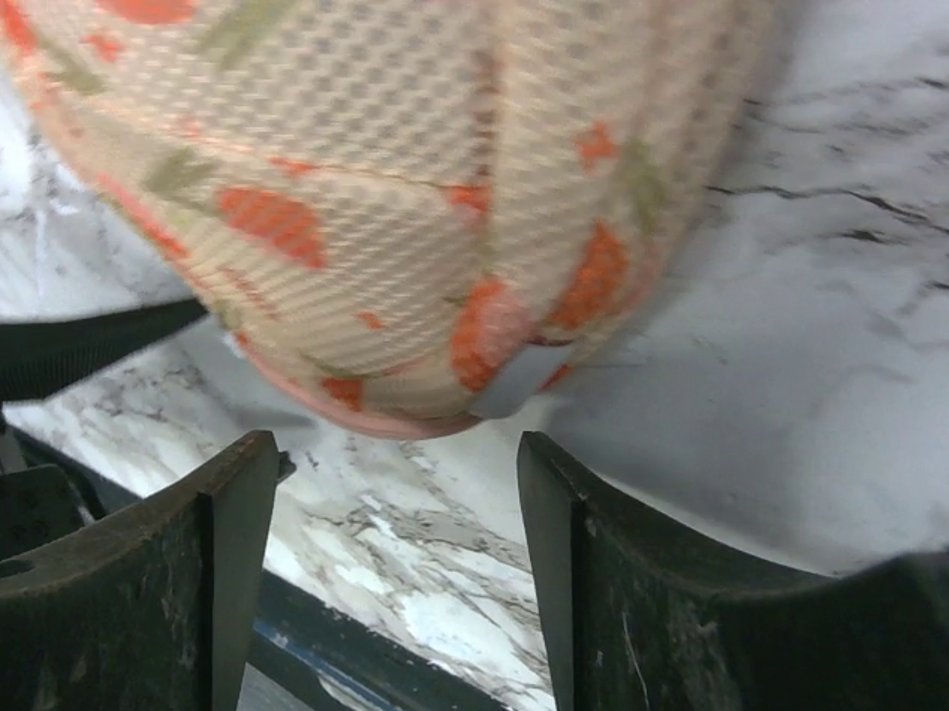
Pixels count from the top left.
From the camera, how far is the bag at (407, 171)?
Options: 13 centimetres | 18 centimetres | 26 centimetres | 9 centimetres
9 centimetres
